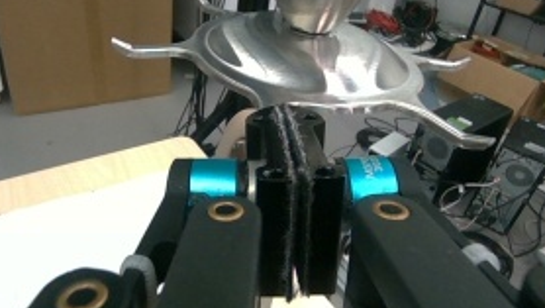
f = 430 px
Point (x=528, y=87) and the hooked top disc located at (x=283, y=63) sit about 2.33 m from each other.
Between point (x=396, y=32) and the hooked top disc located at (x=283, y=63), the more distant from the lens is point (x=396, y=32).
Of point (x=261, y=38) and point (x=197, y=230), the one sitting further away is point (x=261, y=38).
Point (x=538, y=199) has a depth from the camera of 1.83 m.
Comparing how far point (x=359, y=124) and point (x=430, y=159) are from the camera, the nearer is point (x=430, y=159).
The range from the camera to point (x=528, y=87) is 2.11 m.
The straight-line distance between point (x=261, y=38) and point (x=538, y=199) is 2.00 m.
